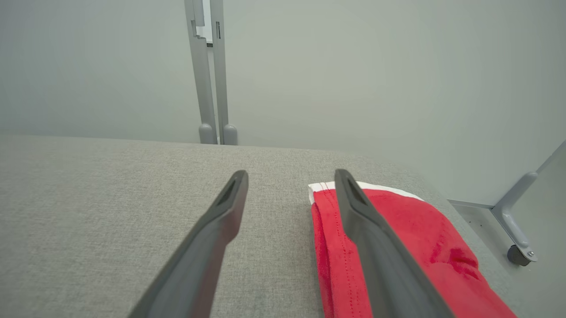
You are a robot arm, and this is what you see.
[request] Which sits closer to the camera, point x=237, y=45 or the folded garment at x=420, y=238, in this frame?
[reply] folded garment at x=420, y=238
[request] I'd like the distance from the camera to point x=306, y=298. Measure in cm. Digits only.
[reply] 17.5
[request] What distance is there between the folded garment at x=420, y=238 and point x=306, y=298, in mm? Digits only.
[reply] 117
